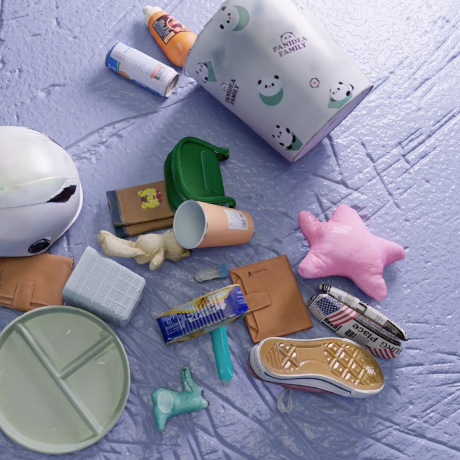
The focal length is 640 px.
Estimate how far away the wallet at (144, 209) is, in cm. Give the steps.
Endpoints: (110, 216), (169, 201)
True size ≈ 10.5 cm
Apparent size = √((169 − 110)² + (216 − 201)²) = 61 px
Depth = focal length × true size / apparent size = 640 × 10.5 / 61 = 110.2 cm
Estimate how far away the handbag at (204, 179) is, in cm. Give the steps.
Endpoints: (182, 138), (234, 207)
True size ≈ 14.9 cm
Apparent size = √((234 − 182)² + (207 − 138)²) = 86 px
Depth = focal length × true size / apparent size = 640 × 14.9 / 86 = 110.9 cm
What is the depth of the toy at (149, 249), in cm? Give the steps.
Endpoints: (102, 251), (189, 250)
True size ≈ 14.3 cm
Apparent size = √((189 − 102)² + (251 − 250)²) = 87 px
Depth = focal length × true size / apparent size = 640 × 14.3 / 87 = 105.2 cm
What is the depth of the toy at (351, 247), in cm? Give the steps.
Endpoints: (298, 221), (405, 255)
True size ≈ 18.7 cm
Apparent size = √((405 − 298)² + (255 − 221)²) = 112 px
Depth = focal length × true size / apparent size = 640 × 18.7 / 112 = 106.9 cm
